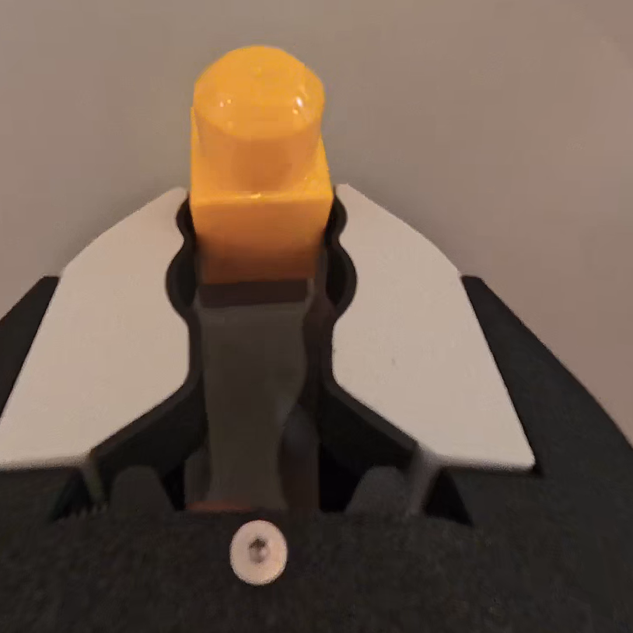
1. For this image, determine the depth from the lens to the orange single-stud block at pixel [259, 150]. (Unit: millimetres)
87 mm
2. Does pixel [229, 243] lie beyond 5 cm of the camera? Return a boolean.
true
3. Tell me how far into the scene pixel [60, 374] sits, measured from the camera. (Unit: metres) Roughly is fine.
0.07 m
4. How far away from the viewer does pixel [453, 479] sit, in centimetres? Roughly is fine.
7 cm
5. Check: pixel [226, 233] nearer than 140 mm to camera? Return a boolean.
true
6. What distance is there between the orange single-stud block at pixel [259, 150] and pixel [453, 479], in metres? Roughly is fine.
0.06 m
